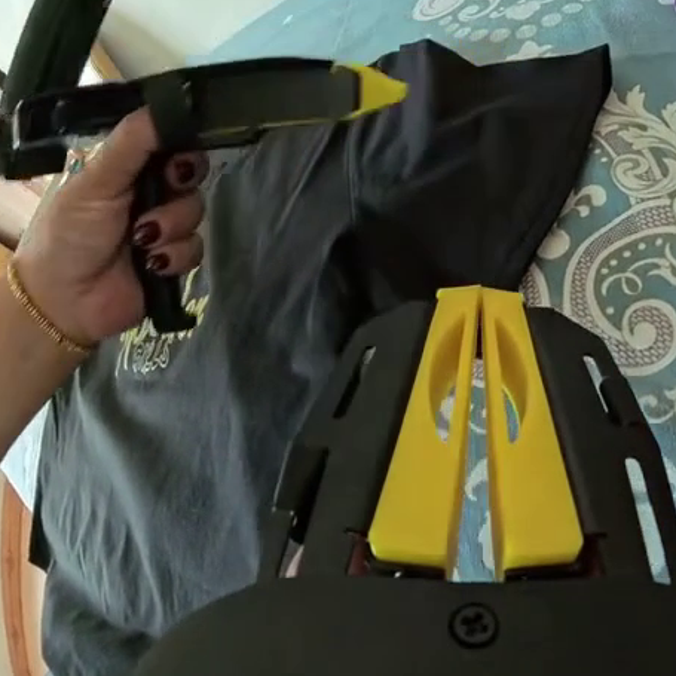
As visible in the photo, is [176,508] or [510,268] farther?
[176,508]

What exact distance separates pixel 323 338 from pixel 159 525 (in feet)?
0.686

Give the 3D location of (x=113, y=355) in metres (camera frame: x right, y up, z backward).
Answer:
(-0.279, -0.025, -0.494)

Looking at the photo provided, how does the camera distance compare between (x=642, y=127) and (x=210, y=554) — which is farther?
(x=210, y=554)

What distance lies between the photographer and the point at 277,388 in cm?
26.8

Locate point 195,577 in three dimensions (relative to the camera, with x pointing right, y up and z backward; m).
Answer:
(-0.108, -0.162, -0.265)

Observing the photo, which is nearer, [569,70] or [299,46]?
[569,70]

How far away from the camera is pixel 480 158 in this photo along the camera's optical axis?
222 mm

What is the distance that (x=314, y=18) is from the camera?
0.542m

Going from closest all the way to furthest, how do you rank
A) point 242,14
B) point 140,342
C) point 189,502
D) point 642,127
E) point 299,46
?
point 642,127 → point 189,502 → point 140,342 → point 299,46 → point 242,14

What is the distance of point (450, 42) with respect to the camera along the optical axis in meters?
0.309

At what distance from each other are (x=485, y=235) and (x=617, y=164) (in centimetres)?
8.3

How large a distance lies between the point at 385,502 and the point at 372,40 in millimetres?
483

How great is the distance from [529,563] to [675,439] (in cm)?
11.8

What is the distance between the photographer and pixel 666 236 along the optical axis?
146mm

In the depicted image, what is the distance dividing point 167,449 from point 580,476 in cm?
34.0

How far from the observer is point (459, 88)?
256mm

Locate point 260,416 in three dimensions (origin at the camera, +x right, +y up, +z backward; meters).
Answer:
(-0.050, -0.049, -0.269)

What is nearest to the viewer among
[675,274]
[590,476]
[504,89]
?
[590,476]

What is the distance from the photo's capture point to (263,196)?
38.1cm

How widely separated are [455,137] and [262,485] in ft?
0.804

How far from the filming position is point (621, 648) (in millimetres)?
36

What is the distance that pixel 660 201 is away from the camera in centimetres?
15.1
